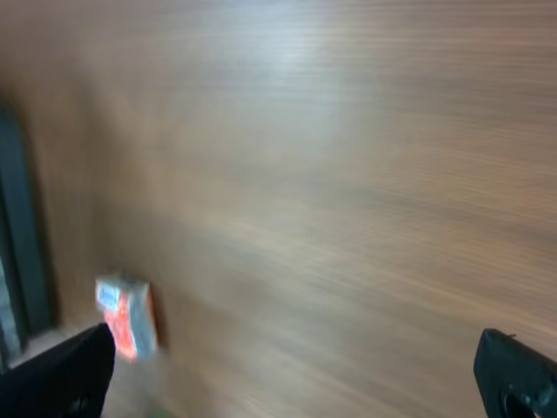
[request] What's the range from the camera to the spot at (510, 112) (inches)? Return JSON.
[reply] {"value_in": 6.4}
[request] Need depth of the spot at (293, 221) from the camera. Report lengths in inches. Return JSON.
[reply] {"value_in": 9.6}
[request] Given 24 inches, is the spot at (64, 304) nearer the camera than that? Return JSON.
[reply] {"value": true}
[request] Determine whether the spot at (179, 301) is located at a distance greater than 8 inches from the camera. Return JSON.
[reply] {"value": true}
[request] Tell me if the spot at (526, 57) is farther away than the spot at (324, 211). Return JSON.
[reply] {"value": false}
